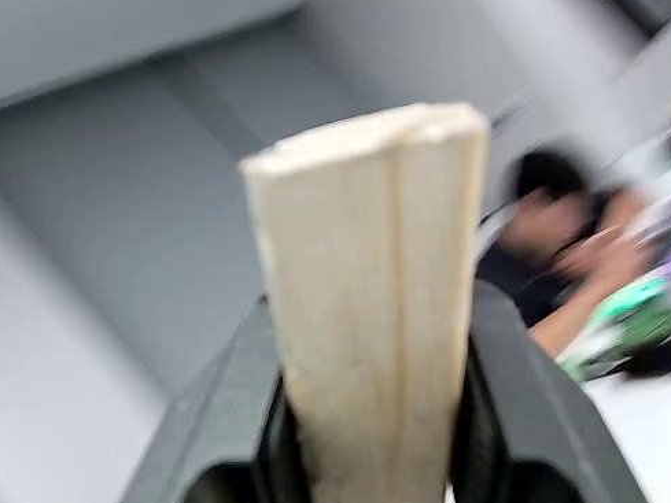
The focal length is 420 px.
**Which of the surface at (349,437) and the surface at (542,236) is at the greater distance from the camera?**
The surface at (542,236)

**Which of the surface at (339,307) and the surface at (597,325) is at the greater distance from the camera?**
The surface at (597,325)

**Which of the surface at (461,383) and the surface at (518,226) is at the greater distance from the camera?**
The surface at (518,226)

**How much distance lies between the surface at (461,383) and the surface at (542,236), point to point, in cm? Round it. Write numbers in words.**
One hundred ten centimetres

